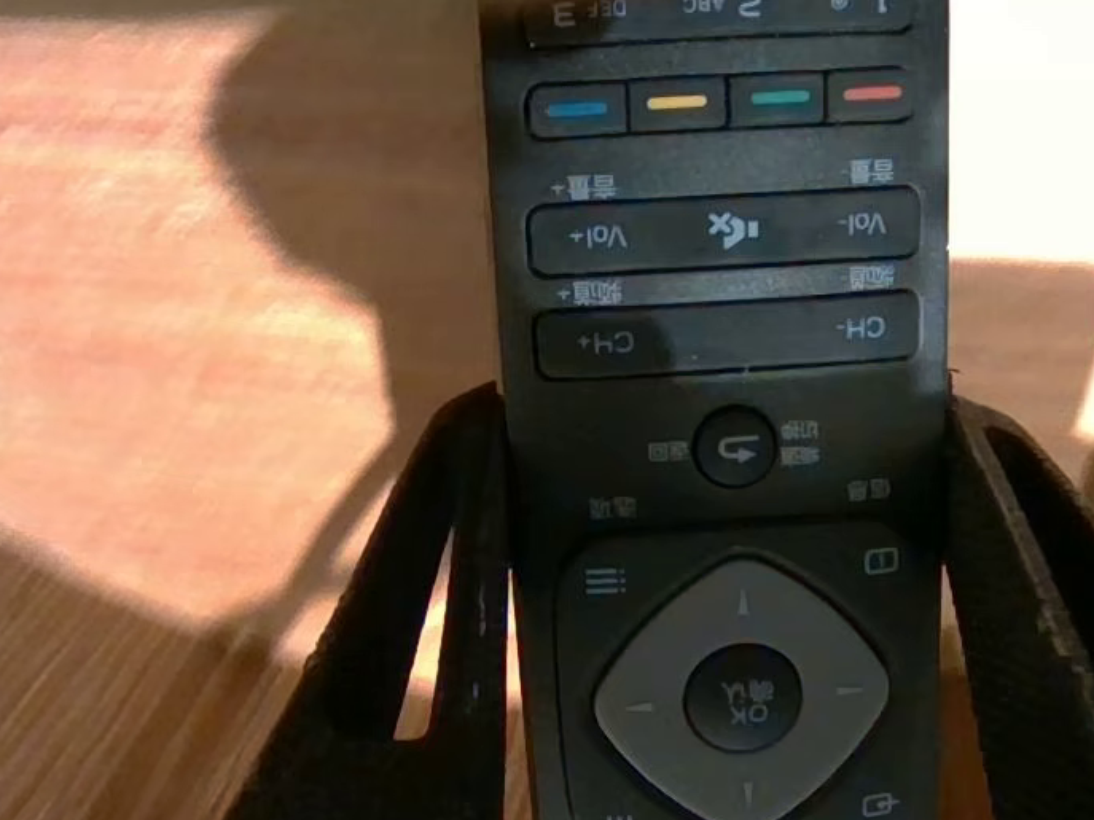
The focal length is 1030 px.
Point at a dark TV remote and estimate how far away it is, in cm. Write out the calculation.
Pixel: (728, 260)
Opposite edges: (515, 470), (940, 469)
Apparent size = √((940 − 515)² + (470 − 469)²) = 425 px
Physical size ≈ 4.4 cm
Depth = focal length × physical size ÷ apparent size = 1030 × 4.4 ÷ 425 = 10.7 cm
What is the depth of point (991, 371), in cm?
15.8
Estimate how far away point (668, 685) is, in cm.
10.5
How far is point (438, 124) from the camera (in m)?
0.15
